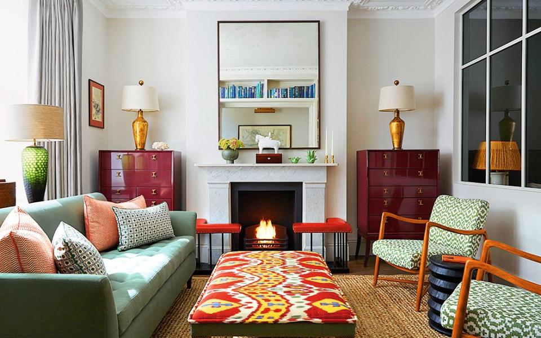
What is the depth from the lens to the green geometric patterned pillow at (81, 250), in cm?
187.9
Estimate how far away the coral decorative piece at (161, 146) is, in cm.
442.6
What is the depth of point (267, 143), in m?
4.504
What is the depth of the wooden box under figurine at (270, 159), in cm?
445.7
